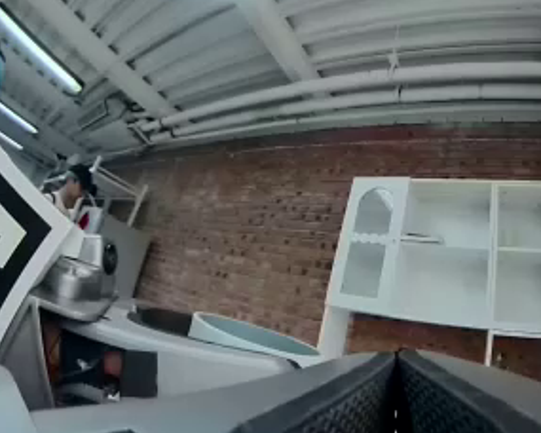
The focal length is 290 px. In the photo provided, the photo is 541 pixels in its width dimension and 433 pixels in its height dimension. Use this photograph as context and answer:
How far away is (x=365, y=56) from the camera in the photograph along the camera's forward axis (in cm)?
172.2

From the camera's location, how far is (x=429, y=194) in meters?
1.223

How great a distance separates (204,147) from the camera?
2974mm

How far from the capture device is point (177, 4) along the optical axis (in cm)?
198.0

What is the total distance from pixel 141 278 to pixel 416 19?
293.2 cm

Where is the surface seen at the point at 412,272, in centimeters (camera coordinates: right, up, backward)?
(65.5, -28.2, -124.4)

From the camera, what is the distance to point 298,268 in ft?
5.720

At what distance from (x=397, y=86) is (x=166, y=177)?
98.04 inches

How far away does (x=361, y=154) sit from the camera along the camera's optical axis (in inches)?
70.98

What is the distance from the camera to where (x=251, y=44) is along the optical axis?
6.774 ft

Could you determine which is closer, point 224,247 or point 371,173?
point 371,173

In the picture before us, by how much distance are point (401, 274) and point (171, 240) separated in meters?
2.045

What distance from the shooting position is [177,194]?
288.5 cm

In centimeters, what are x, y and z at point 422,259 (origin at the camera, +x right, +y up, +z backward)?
(69.8, -21.7, -122.3)

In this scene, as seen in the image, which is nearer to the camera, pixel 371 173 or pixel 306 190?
pixel 371 173

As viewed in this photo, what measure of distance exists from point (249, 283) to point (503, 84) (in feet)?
6.389

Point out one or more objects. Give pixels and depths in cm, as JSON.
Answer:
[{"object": "white cubby shelf", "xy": [452, 255], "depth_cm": 105.6}]

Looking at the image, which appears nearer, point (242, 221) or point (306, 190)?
point (306, 190)
